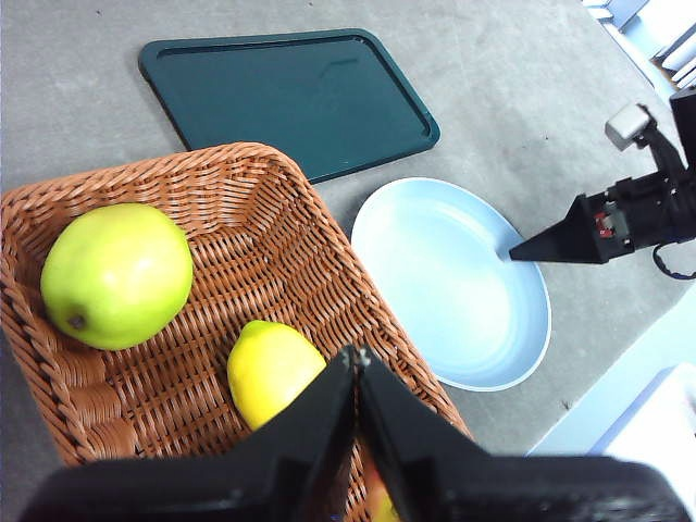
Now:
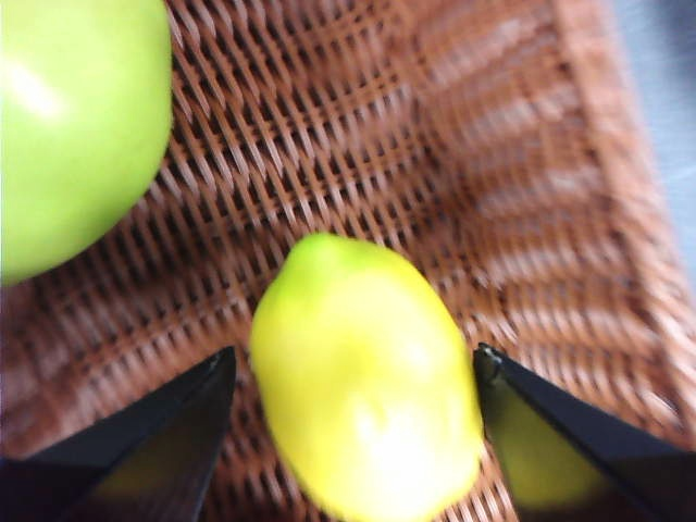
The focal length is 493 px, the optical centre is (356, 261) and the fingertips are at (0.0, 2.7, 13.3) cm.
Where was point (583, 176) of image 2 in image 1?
[352, 292]
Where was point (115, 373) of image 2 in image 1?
[149, 418]
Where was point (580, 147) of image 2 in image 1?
[348, 281]
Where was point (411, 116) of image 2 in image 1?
[282, 289]
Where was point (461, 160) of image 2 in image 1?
[307, 303]
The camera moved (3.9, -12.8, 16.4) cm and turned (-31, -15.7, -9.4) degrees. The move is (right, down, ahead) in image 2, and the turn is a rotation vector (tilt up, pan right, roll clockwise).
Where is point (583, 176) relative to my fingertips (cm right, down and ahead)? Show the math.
In image 1: (352, 292)
Lens distortion: small
With the camera's turn undone = (352, 292) rotated by (31, 15.7, 9.4) degrees = (521, 12)
Shift in y = 12 - 176 = -164 px
Pixels from centre = 12 - 261 = -249 px
Depth = (focal length * move down - pixels from centre * move ahead) / shift = (493 * (-12.8) - (-249) * 16.4) / (-164) = (-6310.4 - (-4083.6)) / (-164) = -2226.8 / (-164) = 13.6 cm
Right of the camera = (x - centre x) * depth / focal length = (583 - 356) * 13.6 / 493 = 6.3 cm
Down from the camera = (y - centre y) * depth / focal length = (176 - 261) * 13.6 / 493 = -2.3 cm
From the fingertips = (right, down, depth) - fingertips = (6.3, -2.3, 13.6) - (0.0, 2.7, 13.3) = (6.3, -5.0, 0.3) cm
Between the fingers? no
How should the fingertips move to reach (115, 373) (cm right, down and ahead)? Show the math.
In image 1: (149, 418)
Lens distortion: small
With the camera's turn undone = (149, 418) rotated by (31, 15.7, 9.4) degrees = (299, 120)
Shift in y = 120 - 373 = -253 px
Pixels from centre = 120 - 261 = -141 px
Depth = (focal length * move down - pixels from centre * move ahead) / shift = (493 * (-12.8) - (-141) * 16.4) / (-253) = (-6310.4 - (-2312.4)) / (-253) = -3998 / (-253) = 15.8 cm
Right of the camera = (x - centre x) * depth / focal length = (115 - 356) * 15.8 / 493 = -7.7 cm
Down from the camera = (y - centre y) * depth / focal length = (373 - 261) * 15.8 / 493 = 3.6 cm
From the fingertips = (right, down, depth) - fingertips = (-7.7, 3.6, 15.8) - (0.0, 2.7, 13.3) = (-7.7, 0.9, 2.5) cm
Between the fingers? no
